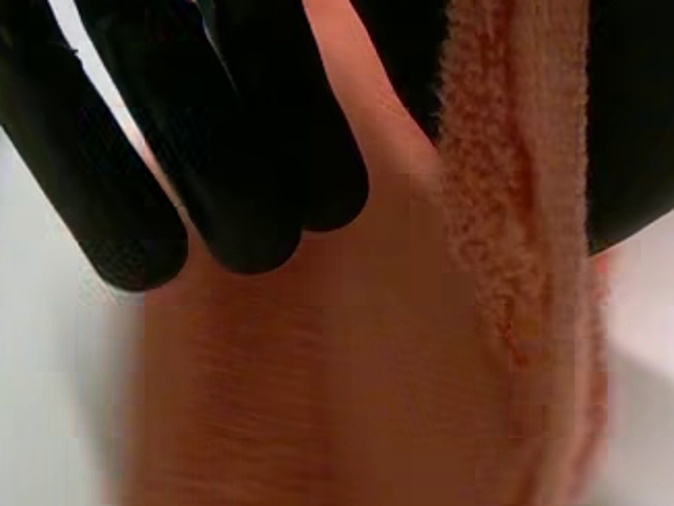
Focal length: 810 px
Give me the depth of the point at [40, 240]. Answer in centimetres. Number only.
23.5
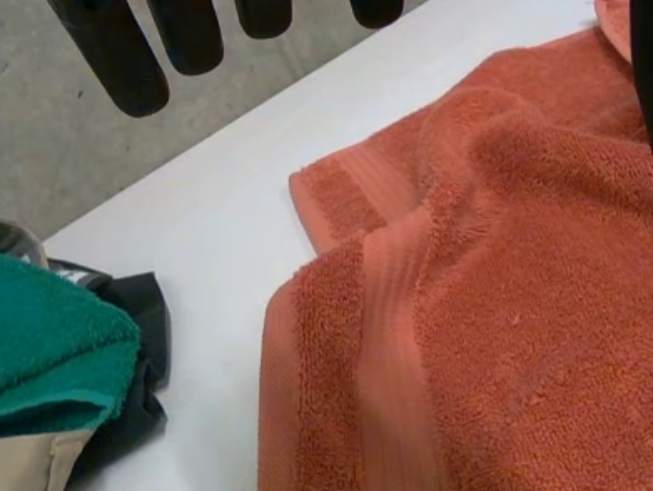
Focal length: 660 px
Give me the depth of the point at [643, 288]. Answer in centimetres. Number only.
25.1
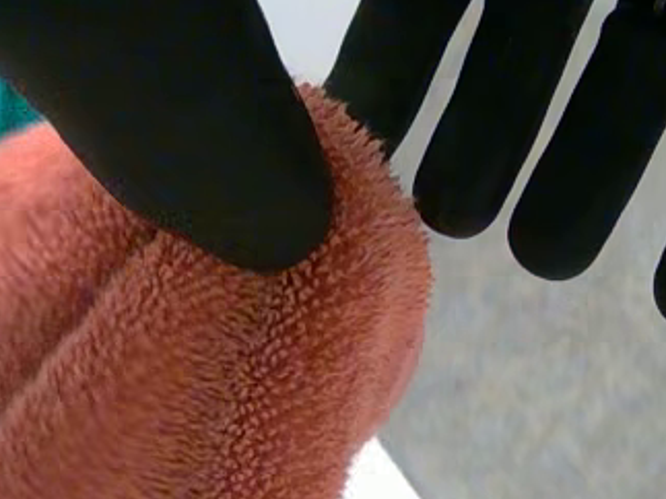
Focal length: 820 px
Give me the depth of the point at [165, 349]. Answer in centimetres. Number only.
9.4
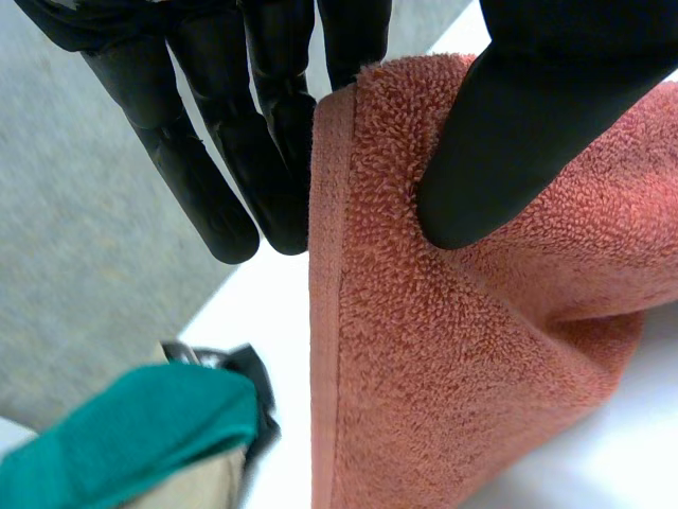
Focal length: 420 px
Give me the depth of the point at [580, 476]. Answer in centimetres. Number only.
22.1
